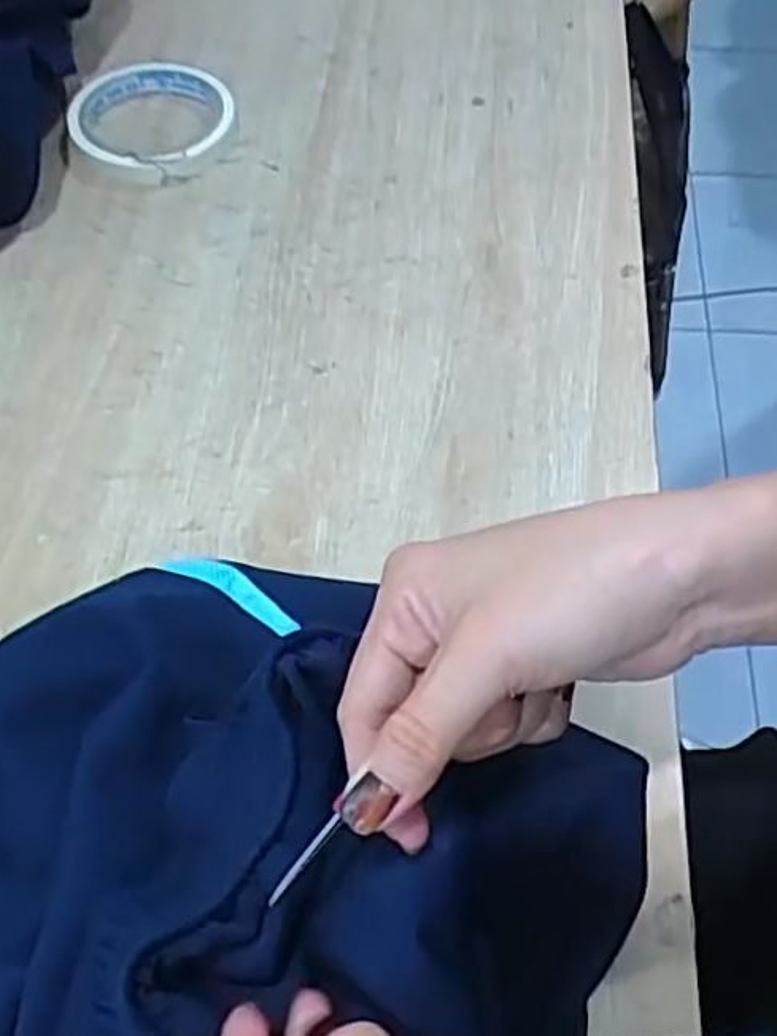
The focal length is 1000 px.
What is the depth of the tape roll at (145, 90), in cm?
57.3
